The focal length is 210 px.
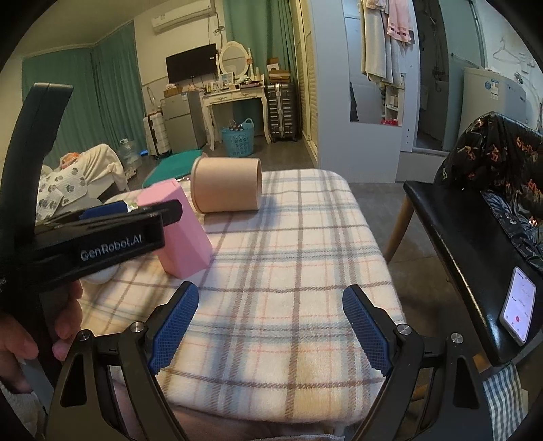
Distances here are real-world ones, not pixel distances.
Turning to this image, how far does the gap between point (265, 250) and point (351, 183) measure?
1350mm

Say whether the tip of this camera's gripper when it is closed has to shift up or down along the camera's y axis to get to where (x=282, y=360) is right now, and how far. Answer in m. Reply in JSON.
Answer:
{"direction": "down", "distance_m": 0.067}

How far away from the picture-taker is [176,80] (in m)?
2.116

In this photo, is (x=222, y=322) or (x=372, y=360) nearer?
(x=372, y=360)

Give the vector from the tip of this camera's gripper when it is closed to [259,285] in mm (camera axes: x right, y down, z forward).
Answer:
(-13, 20, 74)

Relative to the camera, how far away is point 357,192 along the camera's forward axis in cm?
131.5

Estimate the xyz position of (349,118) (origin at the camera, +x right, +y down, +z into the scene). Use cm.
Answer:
(49.1, -69.0, 112.0)

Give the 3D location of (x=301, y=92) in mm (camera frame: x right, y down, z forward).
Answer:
(332, -1481, 1926)

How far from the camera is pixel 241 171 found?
26.3 cm

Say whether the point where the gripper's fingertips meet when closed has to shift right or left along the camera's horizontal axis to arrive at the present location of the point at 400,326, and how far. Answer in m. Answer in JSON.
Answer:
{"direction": "right", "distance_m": 0.054}

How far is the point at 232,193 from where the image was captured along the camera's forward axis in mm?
268

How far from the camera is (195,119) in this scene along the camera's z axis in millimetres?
2319

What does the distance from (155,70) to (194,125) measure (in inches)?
48.37

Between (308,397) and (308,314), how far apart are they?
0.075 m

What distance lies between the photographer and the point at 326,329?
157mm

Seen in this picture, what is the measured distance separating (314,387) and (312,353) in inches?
1.17

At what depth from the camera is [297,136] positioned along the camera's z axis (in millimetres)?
2338

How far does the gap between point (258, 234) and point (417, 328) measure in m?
0.735

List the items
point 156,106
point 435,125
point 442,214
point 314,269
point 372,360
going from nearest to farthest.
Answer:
point 372,360 < point 314,269 < point 442,214 < point 435,125 < point 156,106

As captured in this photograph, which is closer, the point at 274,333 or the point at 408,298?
the point at 274,333

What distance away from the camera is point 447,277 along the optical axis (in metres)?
0.691

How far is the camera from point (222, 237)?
26.8 cm

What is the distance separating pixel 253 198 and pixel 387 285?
0.194 meters

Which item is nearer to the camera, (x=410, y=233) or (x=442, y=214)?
(x=442, y=214)

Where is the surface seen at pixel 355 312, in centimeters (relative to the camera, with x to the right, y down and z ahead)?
(4.3, 4.3, 9.4)

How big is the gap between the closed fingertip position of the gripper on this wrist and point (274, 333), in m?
0.060

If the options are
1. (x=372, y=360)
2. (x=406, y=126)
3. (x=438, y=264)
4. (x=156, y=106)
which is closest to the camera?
(x=372, y=360)
